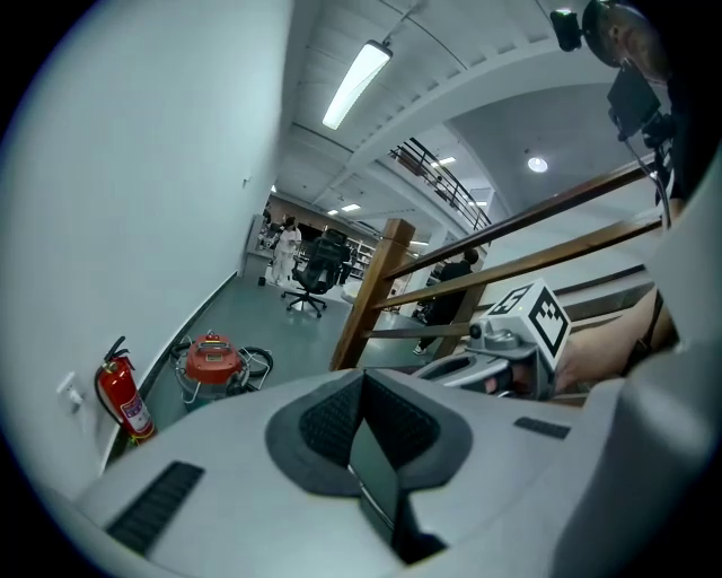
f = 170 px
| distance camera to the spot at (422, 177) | 10.7 feet. |
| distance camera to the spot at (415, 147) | 9.9 feet. |
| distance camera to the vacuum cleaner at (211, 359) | 1.6 feet. |
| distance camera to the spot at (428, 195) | 10.3 feet. |
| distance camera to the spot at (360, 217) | 17.6 feet. |
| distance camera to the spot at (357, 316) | 3.9 feet. |
